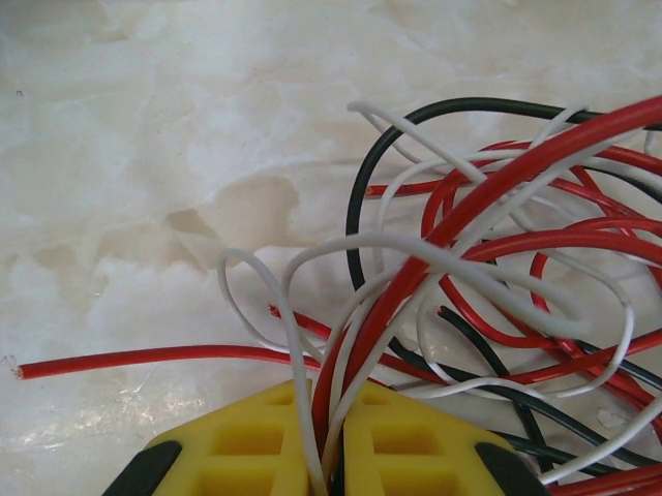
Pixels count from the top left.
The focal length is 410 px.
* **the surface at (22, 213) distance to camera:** 4.5in
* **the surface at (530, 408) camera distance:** 4.7in
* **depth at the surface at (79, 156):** 4.8in
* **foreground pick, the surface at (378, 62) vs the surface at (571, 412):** The surface at (571, 412)
